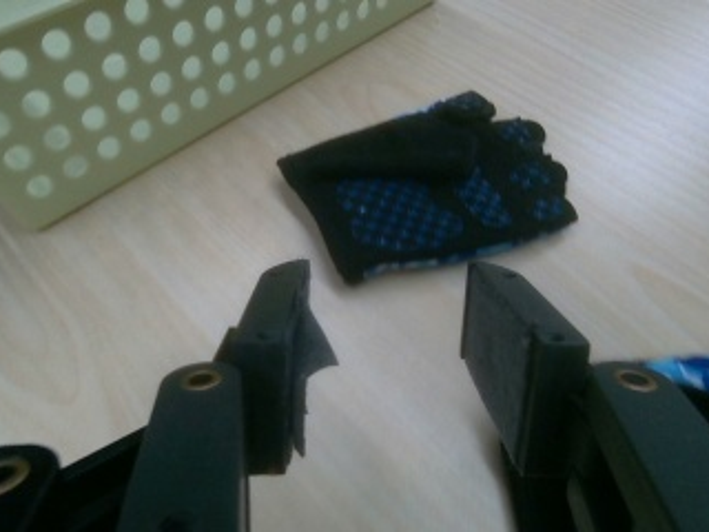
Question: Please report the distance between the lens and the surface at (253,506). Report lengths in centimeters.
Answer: around 14.9 centimeters

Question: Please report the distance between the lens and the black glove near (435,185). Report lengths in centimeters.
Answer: around 20.7 centimeters

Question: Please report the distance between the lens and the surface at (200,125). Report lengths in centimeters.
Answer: around 22.2 centimeters

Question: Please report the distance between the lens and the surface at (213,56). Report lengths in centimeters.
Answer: around 20.2 centimeters

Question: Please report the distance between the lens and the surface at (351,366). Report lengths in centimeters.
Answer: around 17.4 centimeters

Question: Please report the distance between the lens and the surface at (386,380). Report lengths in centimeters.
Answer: around 17.2 centimeters

